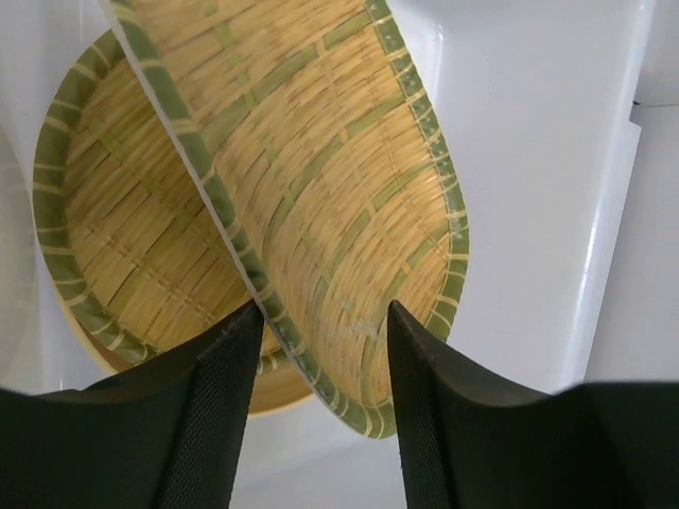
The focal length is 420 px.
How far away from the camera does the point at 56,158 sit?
0.15 metres

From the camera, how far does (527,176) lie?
0.27 m

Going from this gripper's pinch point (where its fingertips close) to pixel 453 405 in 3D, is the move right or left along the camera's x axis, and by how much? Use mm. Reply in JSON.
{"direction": "right", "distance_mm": 23}

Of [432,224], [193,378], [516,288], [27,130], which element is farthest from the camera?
[516,288]

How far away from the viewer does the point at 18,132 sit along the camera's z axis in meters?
0.17

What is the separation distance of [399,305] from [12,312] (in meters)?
0.17

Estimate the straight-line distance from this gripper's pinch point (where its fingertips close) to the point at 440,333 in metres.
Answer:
0.12

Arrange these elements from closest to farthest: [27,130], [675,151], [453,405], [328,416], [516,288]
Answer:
[453,405], [27,130], [516,288], [328,416], [675,151]

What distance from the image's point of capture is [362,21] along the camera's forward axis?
0.19 metres

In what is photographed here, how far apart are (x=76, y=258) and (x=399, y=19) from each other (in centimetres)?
24.2

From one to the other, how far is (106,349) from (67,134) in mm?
86

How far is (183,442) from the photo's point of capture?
0.07 meters

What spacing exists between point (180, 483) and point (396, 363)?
2.45 inches

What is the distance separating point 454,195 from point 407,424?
172 mm

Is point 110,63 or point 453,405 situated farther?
point 110,63

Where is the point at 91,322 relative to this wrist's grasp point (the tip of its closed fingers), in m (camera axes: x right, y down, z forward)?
(-0.091, 0.009, 0.013)

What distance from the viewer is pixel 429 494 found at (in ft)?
0.26

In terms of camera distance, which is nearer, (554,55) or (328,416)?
(554,55)

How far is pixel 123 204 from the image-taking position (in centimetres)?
17.1

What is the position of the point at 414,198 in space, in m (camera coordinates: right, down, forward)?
(0.042, -0.034, 0.235)

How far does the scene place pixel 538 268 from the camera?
266 millimetres

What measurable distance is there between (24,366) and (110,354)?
0.05 m

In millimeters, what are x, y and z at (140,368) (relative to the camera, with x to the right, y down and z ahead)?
(-41, 23, 86)

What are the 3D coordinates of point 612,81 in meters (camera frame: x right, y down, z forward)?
(0.154, -0.100, 0.233)

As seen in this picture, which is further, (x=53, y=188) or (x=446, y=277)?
(x=446, y=277)

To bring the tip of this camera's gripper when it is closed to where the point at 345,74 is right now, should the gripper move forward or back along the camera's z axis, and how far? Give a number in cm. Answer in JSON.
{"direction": "forward", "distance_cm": 4.7}

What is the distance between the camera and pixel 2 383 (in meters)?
0.18
